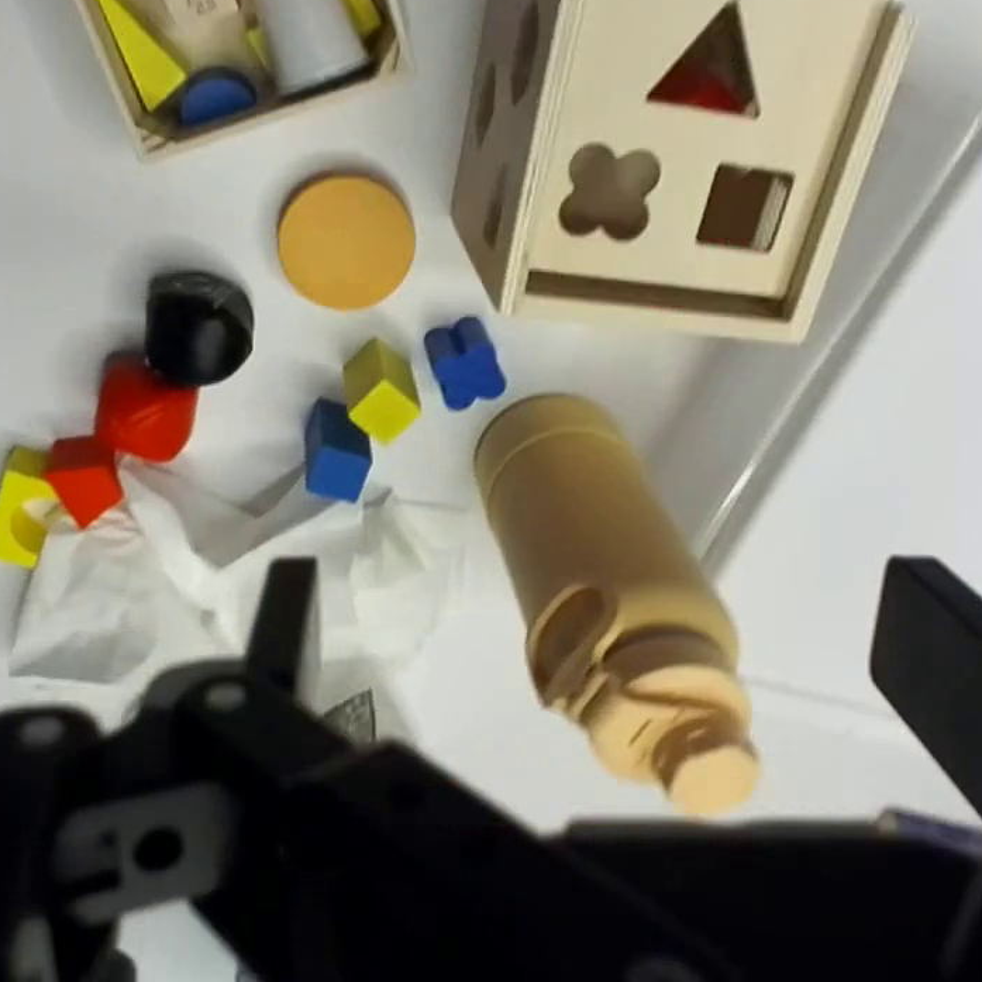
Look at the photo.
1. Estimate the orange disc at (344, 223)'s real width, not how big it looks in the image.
Approximately 0.071 metres.
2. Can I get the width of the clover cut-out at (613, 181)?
Something like 0.031 metres.
